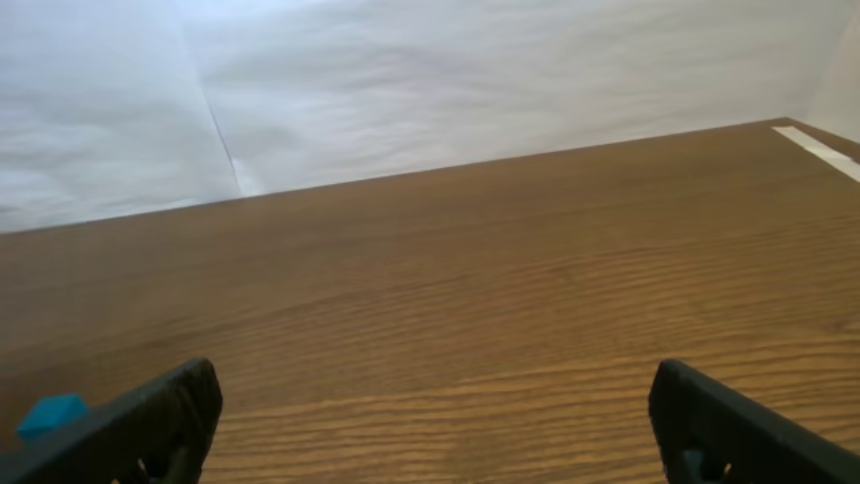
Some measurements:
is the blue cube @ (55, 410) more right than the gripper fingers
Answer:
nope
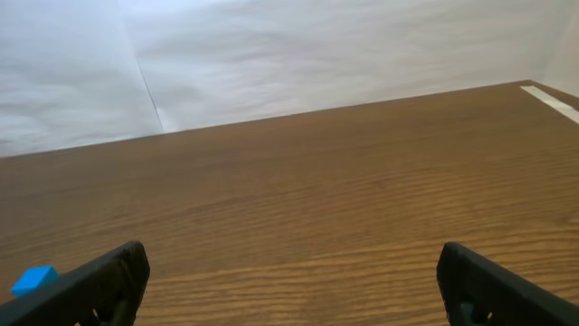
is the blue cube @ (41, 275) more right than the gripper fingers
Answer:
nope
